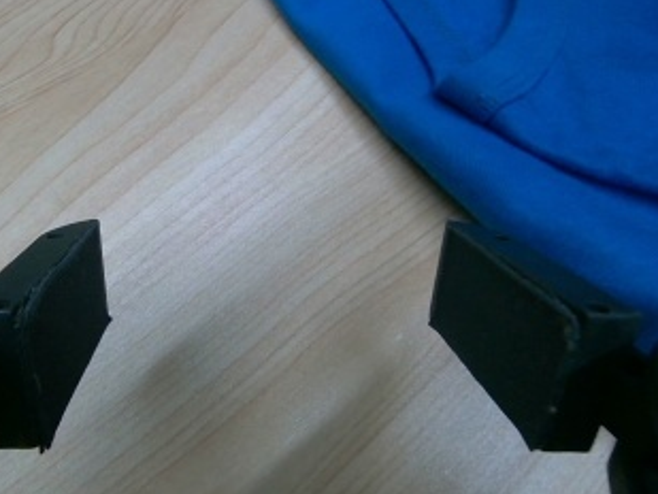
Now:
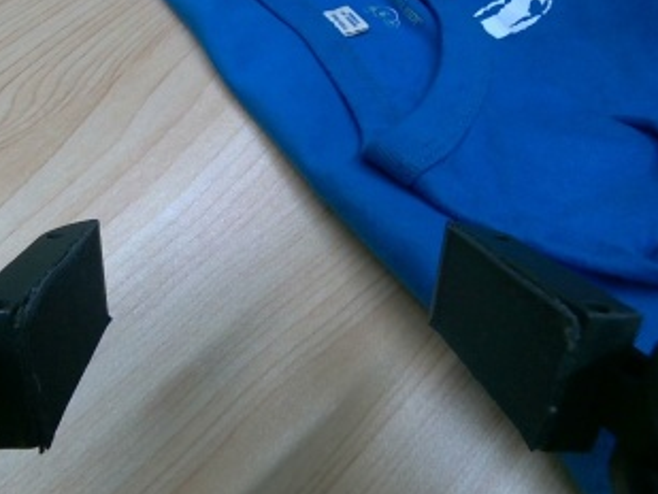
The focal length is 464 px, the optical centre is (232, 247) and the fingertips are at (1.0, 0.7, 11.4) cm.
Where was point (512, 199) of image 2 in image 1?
[595, 136]
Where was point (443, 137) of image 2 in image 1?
[522, 75]
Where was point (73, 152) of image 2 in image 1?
[136, 85]
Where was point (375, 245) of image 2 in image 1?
[449, 181]
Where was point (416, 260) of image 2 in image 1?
[493, 193]
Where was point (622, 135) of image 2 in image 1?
out of view
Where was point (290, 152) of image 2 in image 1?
[358, 91]
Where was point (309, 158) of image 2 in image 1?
[379, 96]
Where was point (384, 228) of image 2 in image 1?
[459, 162]
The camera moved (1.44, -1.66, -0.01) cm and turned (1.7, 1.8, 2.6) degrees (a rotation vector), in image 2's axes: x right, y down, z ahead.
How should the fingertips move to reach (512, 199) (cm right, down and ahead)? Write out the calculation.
In image 1: (595, 136)
Lens distortion: small
Without the rotation = (595, 136) rotated by (-1.7, -1.8, -2.6) degrees = (565, 137)
Shift in y = 137 - 199 = -62 px
Pixels from centre = 137 - 247 = -110 px
Depth = (focal length · move down - pixels from centre · move ahead) / shift = (464 · (-1.66) - (-110) · (-0.01)) / (-62) = (-770.24 - 1.1) / (-62) = -771.34 / (-62) = 12.4 cm
Right of the camera = (x - centre x) · depth / focal length = (512 - 232) · 12.4 / 464 = 7.5 cm
Down from the camera = (y - centre y) · depth / focal length = (199 - 247) · 12.4 / 464 = -1.3 cm
From the fingertips = (right, down, depth) - fingertips = (7.5, -1.3, 12.4) - (1.0, 0.7, 11.4) = (6.5, -2.0, 1.0) cm
Would the fingertips close on that exact spot? no
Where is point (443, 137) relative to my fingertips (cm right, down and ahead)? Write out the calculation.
In image 1: (522, 75)
Lens distortion: small
Without the rotation = (522, 75) rotated by (-1.7, -1.8, -2.6) degrees = (492, 81)
Shift in y = 81 - 137 = -56 px
Pixels from centre = 81 - 247 = -166 px
Depth = (focal length · move down - pixels from centre · move ahead) / shift = (464 · (-1.66) - (-166) · (-0.01)) / (-56) = (-770.24 - 1.66) / (-56) = -771.9 / (-56) = 13.8 cm
Right of the camera = (x - centre x) · depth / focal length = (443 - 232) · 13.8 / 464 = 6.3 cm
Down from the camera = (y - centre y) · depth / focal length = (137 - 247) · 13.8 / 464 = -3.3 cm
From the fingertips = (right, down, depth) - fingertips = (6.3, -3.3, 13.8) - (1.0, 0.7, 11.4) = (5.3, -4.0, 2.4) cm
Would the fingertips close on that exact spot? no
